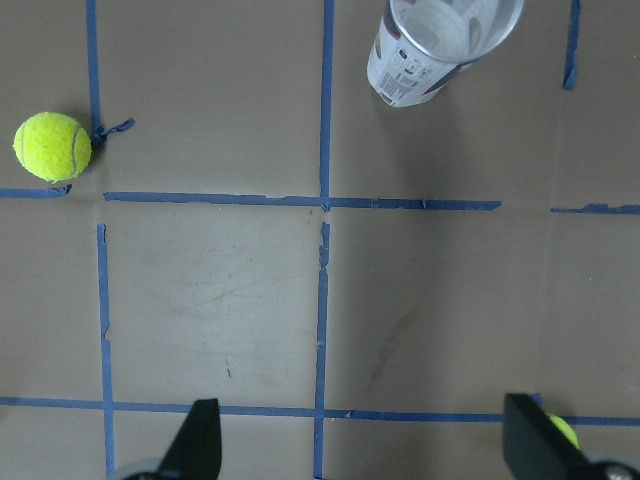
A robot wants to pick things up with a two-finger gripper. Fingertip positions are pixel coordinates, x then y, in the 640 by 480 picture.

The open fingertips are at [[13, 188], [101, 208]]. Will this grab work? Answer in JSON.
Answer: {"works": false, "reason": "misses"}

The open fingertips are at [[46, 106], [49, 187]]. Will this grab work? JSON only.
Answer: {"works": true}

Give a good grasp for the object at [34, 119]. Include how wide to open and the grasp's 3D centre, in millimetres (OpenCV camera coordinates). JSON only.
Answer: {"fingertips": [[58, 102], [58, 191]], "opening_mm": 86, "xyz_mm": [-261, -89, 453]}

